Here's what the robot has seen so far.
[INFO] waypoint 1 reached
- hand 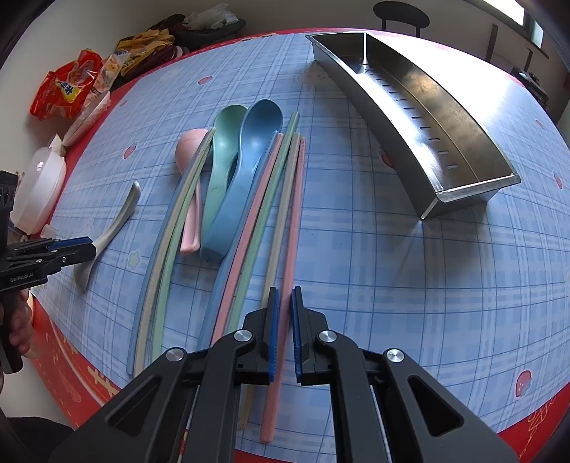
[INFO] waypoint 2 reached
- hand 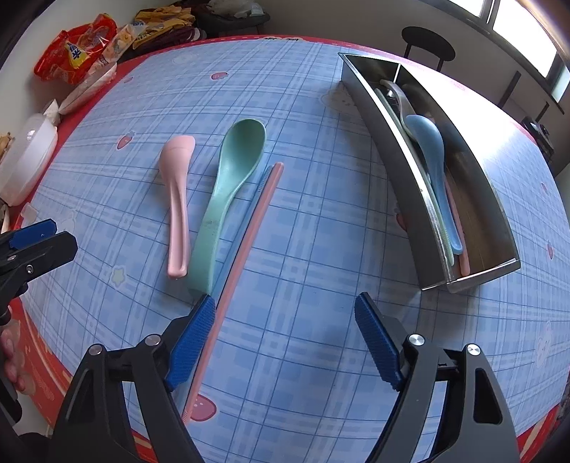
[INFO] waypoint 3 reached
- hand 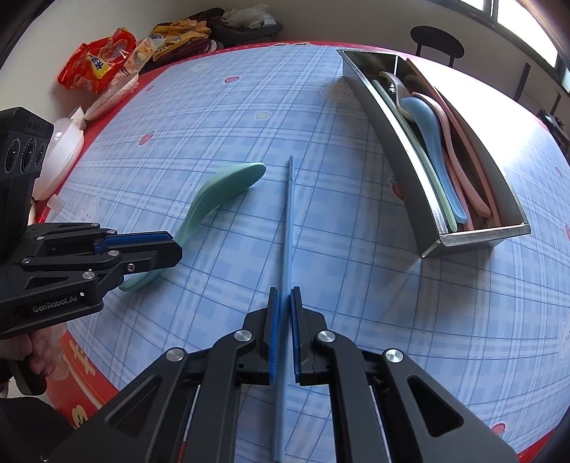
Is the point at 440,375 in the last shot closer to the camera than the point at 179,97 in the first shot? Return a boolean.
true

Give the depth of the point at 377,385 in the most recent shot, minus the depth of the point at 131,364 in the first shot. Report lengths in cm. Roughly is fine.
-6

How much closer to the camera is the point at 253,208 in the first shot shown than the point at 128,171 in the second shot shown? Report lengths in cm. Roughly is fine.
4

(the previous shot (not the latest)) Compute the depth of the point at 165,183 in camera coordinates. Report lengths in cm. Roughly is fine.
16

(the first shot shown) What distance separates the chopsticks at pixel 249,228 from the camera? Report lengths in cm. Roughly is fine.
14

